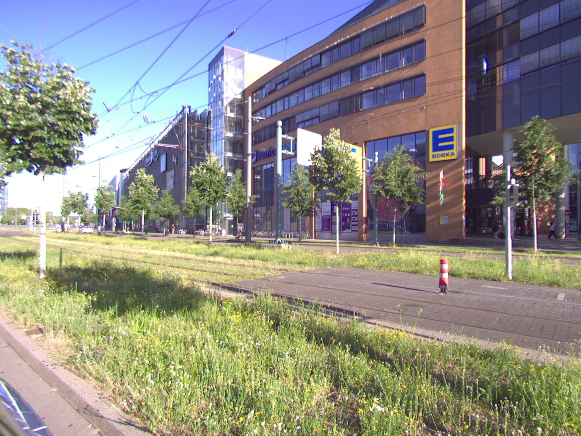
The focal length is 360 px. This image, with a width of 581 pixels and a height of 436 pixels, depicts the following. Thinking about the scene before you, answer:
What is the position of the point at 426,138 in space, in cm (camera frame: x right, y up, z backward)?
(1264, 719, -3343)

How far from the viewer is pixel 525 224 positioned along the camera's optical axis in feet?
121

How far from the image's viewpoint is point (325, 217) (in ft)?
140

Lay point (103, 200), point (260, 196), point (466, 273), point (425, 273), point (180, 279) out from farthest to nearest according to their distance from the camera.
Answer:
point (260, 196), point (103, 200), point (425, 273), point (466, 273), point (180, 279)

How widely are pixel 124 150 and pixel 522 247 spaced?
29857mm

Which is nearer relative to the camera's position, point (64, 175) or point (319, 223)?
point (64, 175)

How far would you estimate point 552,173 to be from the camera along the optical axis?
71.0 ft

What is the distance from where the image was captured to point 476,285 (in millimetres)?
9986

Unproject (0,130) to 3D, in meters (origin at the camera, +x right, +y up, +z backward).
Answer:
(-6.74, 1.96, -8.54)

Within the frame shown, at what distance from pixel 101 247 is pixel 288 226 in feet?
80.2

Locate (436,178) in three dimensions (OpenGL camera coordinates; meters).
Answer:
(13.36, 3.49, -32.77)

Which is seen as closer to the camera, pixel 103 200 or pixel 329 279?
pixel 329 279

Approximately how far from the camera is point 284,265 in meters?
15.6

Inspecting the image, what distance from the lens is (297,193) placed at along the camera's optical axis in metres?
35.6

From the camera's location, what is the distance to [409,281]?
10621mm

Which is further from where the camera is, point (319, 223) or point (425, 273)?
point (319, 223)

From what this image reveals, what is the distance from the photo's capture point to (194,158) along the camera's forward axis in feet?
225

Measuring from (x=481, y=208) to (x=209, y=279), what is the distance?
39306 mm

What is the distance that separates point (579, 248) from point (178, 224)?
65.4 m

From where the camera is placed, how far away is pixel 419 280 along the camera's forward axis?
11.0 m

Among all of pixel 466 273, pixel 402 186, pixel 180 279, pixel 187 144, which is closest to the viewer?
pixel 180 279

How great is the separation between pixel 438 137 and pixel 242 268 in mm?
25342

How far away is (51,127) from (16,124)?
24.6 inches
